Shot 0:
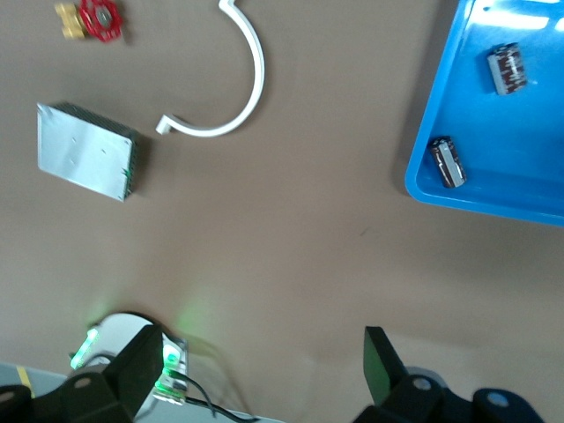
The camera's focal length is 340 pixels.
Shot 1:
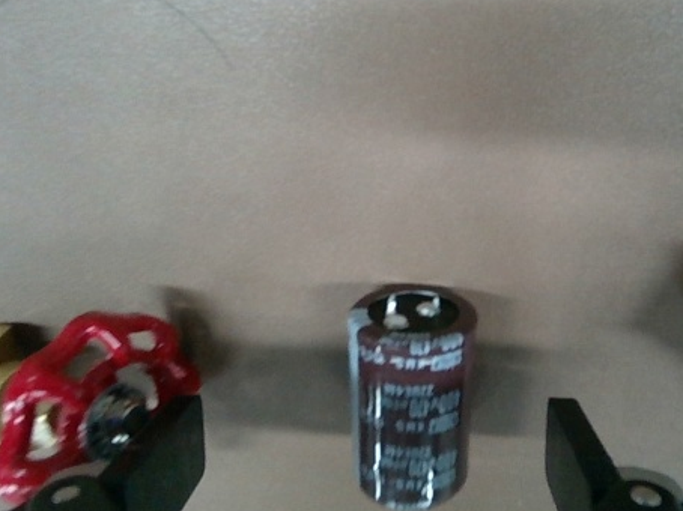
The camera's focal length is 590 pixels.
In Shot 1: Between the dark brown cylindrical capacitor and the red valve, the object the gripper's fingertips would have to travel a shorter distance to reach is the dark brown cylindrical capacitor.
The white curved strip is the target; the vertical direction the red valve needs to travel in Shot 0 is down.
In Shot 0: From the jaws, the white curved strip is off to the left as seen in the photo.
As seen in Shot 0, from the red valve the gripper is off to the right.
